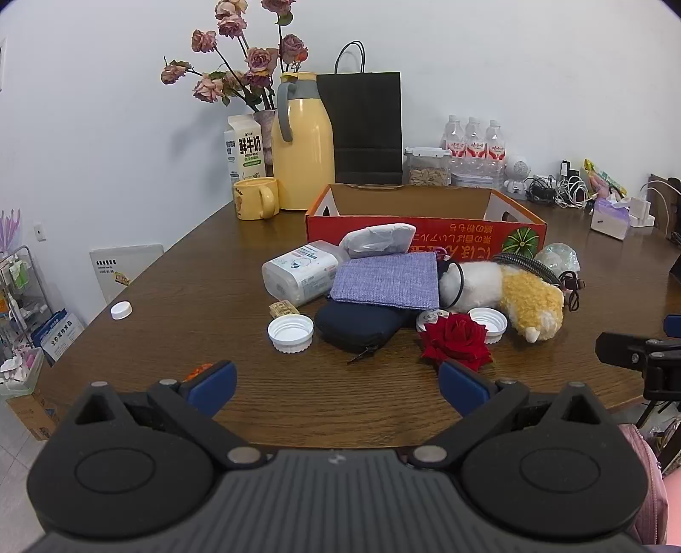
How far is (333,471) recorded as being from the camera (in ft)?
0.178

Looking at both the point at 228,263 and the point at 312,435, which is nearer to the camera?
the point at 312,435

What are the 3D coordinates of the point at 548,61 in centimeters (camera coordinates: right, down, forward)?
(66.2, -70.3, 64.4)

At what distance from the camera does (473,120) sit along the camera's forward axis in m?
0.769

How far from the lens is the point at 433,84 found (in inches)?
29.41

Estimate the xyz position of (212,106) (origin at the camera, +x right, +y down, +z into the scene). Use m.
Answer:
(-0.384, -0.542, 0.808)

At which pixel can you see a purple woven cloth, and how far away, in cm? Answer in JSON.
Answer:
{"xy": [387, 281], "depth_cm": 29.9}

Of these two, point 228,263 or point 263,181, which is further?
point 263,181

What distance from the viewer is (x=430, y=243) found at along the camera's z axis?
39.7 cm

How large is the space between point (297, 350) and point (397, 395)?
0.323 feet

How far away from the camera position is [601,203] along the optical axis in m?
0.543

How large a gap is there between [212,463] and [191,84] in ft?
3.492

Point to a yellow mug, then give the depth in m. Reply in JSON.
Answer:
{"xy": [256, 198], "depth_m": 0.625}

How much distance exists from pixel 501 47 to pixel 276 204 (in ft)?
2.687

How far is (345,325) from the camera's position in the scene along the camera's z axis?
0.888 feet

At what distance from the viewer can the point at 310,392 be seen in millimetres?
239

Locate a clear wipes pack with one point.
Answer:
(298, 277)

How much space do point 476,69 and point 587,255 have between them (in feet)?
2.062

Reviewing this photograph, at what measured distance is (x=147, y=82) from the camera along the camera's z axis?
75.6cm

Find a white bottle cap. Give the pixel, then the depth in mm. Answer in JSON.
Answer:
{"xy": [290, 332], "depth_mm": 280}

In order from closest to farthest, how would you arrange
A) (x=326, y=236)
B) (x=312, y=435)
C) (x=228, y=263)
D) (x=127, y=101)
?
(x=312, y=435) → (x=326, y=236) → (x=228, y=263) → (x=127, y=101)

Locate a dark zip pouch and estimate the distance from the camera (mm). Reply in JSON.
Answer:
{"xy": [362, 326], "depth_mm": 268}

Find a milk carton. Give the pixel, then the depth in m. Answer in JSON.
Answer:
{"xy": [243, 147], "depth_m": 0.698}
